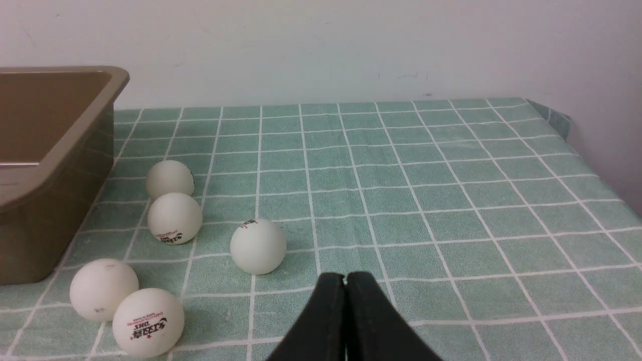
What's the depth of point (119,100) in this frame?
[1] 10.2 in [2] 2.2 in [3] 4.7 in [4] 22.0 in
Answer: 4
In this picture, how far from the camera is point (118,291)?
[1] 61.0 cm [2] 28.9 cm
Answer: 2
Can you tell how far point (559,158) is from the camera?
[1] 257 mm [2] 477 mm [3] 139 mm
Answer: 2
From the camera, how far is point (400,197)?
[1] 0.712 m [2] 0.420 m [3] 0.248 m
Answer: 2
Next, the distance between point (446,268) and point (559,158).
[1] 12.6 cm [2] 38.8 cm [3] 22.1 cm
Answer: 3
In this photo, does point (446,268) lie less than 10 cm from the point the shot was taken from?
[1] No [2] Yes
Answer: 1
